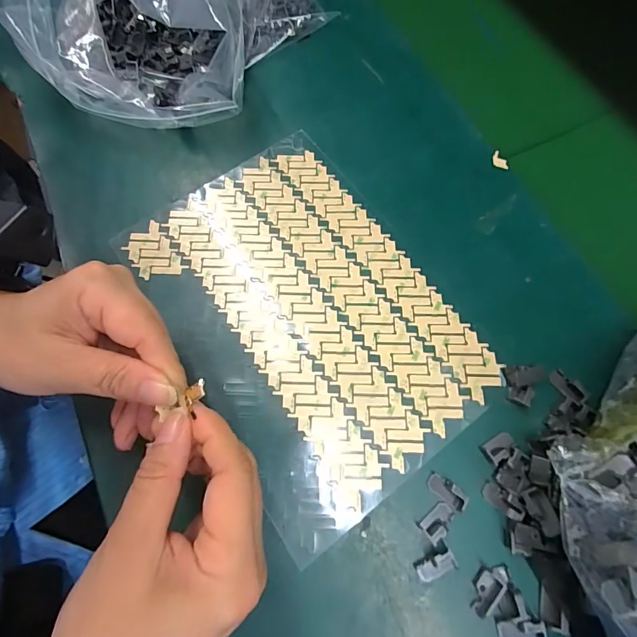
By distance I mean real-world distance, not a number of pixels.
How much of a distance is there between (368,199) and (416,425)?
16.5cm

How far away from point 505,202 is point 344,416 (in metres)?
0.202

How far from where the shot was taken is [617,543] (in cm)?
19.8

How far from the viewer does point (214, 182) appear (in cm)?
30.9

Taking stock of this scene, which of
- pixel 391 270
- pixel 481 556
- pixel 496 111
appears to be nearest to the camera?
pixel 481 556

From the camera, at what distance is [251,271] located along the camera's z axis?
0.291 m

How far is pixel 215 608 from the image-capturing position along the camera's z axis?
6.10 inches

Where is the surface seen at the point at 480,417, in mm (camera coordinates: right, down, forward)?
(101, 59, 273)

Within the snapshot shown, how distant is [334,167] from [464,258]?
0.122 metres

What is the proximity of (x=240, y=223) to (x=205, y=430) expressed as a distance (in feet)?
0.554

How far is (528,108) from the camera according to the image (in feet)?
1.124

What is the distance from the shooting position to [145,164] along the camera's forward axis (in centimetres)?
31.1

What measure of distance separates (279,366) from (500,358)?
145 mm

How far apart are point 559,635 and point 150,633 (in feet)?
0.691

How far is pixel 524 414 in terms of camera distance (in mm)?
274

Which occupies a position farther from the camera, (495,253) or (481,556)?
(495,253)

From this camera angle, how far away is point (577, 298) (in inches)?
11.59

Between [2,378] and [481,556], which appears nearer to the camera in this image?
[2,378]

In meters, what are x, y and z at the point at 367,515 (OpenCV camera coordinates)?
(0.028, 0.111, 0.258)

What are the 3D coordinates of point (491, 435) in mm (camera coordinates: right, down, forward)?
(106, 69, 271)

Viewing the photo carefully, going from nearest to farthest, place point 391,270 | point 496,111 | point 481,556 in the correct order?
point 481,556, point 391,270, point 496,111

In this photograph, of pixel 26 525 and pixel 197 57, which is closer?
pixel 26 525

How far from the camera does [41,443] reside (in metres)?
0.289
